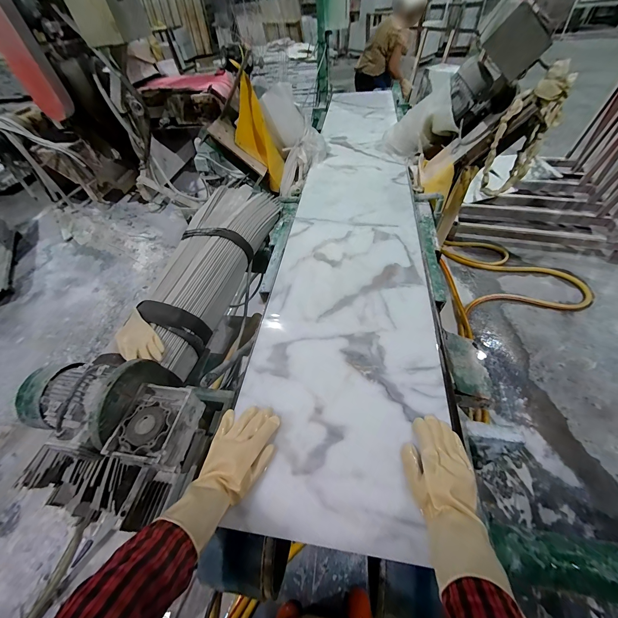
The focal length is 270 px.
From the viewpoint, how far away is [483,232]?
197.9cm

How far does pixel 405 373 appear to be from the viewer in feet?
2.065

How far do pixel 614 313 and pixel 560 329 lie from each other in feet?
1.300

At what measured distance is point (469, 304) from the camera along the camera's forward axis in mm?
1677

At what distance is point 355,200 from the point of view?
1092 millimetres

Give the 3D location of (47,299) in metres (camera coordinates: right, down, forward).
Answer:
(-1.833, -0.065, 1.926)

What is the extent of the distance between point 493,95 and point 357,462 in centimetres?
149.1

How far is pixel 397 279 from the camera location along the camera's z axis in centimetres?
82.0

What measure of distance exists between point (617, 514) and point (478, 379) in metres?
0.741

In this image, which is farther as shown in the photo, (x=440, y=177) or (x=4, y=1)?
(x=4, y=1)

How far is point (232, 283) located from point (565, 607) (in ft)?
5.112

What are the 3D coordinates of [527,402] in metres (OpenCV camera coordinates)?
(1.049, 0.450, 1.318)

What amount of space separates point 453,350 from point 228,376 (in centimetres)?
87.4

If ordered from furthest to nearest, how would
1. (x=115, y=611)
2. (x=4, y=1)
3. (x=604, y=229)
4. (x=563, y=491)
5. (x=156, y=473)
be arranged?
(x=604, y=229) → (x=4, y=1) → (x=563, y=491) → (x=156, y=473) → (x=115, y=611)

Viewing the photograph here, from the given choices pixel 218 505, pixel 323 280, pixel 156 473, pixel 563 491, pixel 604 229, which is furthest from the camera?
pixel 604 229

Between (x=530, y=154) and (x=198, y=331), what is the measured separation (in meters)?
1.457

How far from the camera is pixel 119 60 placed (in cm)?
193.7

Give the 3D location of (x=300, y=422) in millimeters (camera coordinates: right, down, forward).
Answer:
(-18, 238, 577)

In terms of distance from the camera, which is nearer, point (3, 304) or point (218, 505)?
point (218, 505)

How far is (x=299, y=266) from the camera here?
2.922 ft

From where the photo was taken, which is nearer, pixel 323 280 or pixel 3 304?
pixel 323 280

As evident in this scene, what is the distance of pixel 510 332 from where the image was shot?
154.9 centimetres

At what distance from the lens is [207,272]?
0.986 metres
